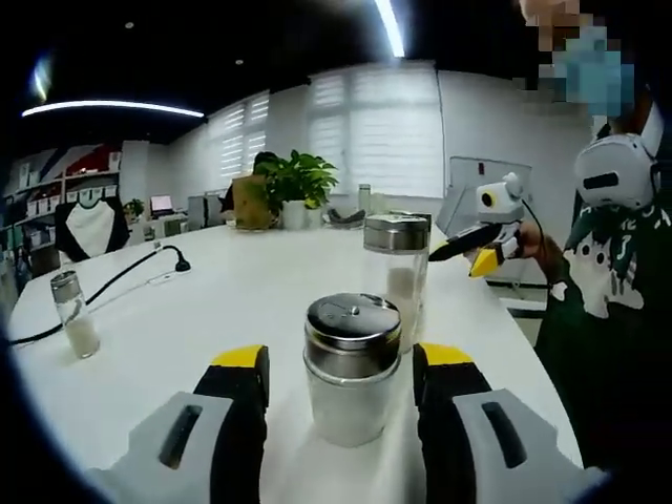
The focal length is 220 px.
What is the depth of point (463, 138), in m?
1.938
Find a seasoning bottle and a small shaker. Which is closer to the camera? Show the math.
Seasoning bottle: at (395, 238), depth ≈ 16.1 cm
Small shaker: at (351, 354), depth ≈ 7.7 cm
Comparison: 7.7 < 16.1
Closer to the camera: small shaker
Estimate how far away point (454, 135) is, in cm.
197.2
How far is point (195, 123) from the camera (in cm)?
317.5
